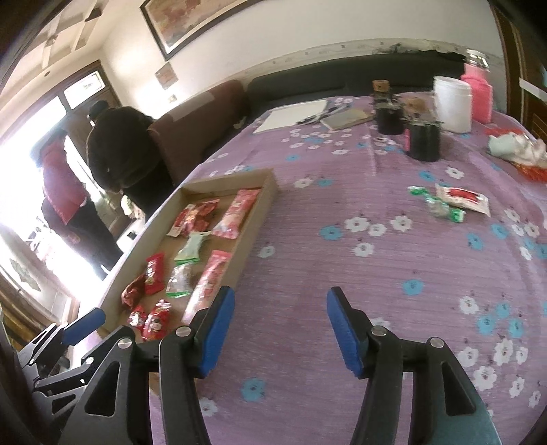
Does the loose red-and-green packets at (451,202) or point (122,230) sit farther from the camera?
It's point (122,230).

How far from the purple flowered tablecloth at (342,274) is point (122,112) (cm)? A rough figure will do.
That's roughly 141 cm.

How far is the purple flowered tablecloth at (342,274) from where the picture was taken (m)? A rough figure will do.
Around 0.18 m.

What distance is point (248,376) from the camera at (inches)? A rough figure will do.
It's roughly 6 in from the lens.

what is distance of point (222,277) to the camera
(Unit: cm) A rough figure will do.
Approximately 18 cm.

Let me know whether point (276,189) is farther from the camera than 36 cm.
No

